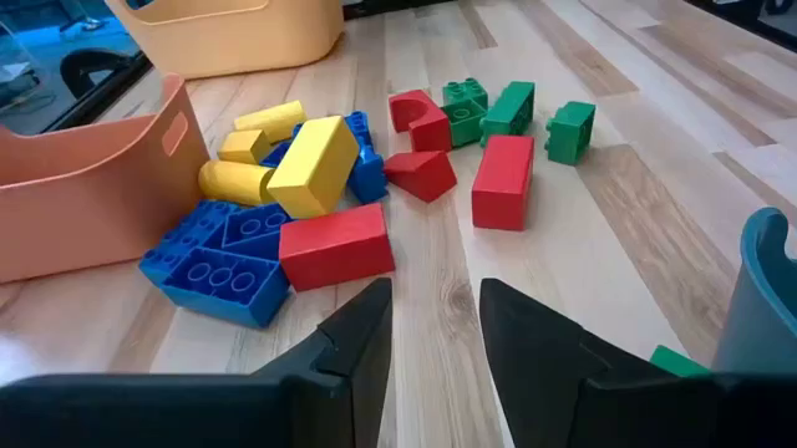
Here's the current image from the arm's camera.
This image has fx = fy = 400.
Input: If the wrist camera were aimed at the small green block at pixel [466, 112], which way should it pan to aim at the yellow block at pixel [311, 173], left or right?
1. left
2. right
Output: 1
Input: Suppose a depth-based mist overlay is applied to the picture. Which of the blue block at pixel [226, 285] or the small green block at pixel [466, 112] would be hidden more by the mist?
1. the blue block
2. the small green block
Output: 2
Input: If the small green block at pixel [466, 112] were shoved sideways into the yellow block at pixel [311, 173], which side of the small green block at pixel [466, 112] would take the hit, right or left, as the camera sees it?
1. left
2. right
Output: 1
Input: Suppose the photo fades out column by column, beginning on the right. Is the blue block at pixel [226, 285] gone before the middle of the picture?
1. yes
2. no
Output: 2
